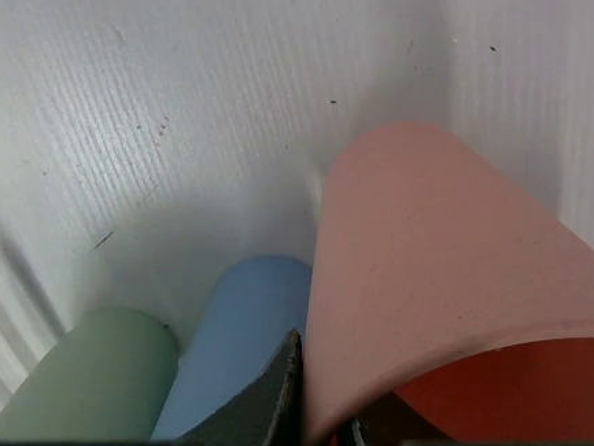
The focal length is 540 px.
Prompt: i need the depth for the surface at 251,65
Answer in cm.
Response: 21.9cm

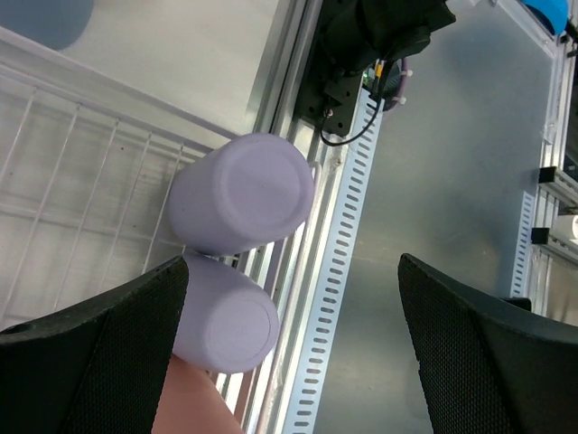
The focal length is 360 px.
Prompt: i need the depth for the surface at 247,218
Answer in cm.
Response: 18.9cm

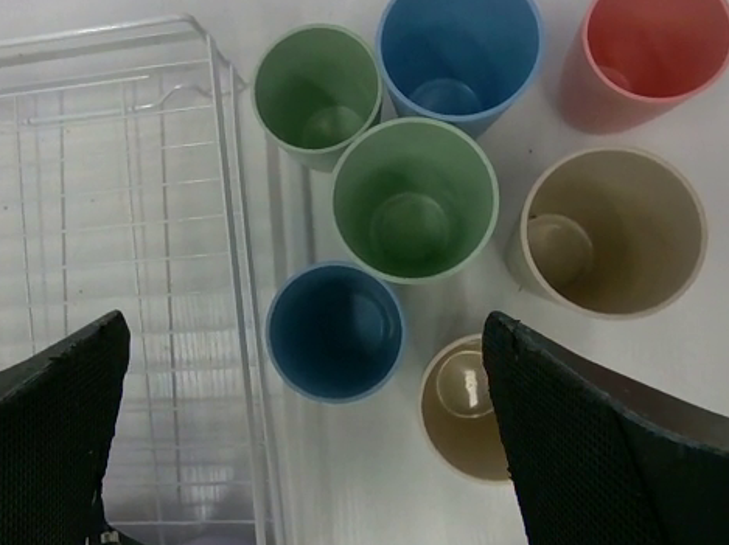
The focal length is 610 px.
Prompt: i need the depth for the surface at 611,151
Answer in cm.
Response: 31.2cm

